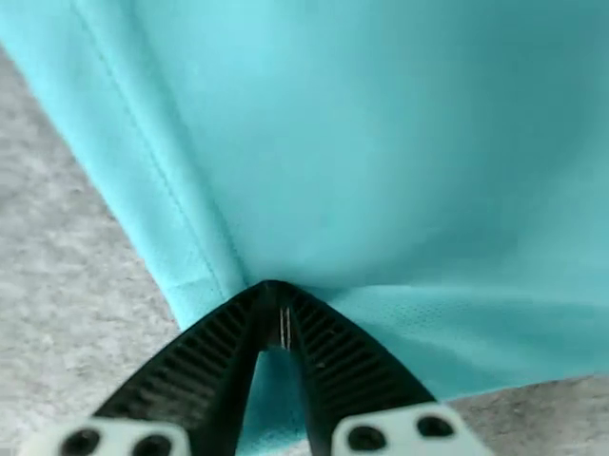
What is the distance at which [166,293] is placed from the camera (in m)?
0.120

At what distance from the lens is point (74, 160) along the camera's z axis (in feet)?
0.315

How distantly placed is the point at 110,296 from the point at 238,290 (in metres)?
0.036

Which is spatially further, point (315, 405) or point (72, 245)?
point (72, 245)

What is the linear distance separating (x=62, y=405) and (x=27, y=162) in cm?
10.0

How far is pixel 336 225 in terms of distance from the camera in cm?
11.3

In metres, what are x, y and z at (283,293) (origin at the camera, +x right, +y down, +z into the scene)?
(-0.003, 0.019, 0.117)

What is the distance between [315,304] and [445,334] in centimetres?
4.9

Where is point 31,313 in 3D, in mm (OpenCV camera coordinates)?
(-75, 26, 125)

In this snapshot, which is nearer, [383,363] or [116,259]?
[383,363]

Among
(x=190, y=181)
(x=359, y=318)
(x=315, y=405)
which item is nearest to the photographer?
(x=315, y=405)

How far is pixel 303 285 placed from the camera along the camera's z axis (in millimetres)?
124

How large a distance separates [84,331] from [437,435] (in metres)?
0.104

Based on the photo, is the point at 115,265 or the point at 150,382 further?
the point at 115,265

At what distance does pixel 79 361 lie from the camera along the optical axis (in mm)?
140

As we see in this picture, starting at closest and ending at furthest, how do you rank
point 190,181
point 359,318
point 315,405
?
point 315,405 < point 190,181 < point 359,318

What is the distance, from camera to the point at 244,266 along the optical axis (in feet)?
0.393

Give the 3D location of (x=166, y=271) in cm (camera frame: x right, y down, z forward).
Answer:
(-3.4, 1.3, 11.6)

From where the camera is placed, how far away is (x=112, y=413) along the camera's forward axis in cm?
8.0

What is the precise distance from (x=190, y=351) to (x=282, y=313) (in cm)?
2.9

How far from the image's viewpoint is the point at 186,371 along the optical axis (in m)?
0.091

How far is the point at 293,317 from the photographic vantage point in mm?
109

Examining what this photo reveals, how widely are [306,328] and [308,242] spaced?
0.076ft
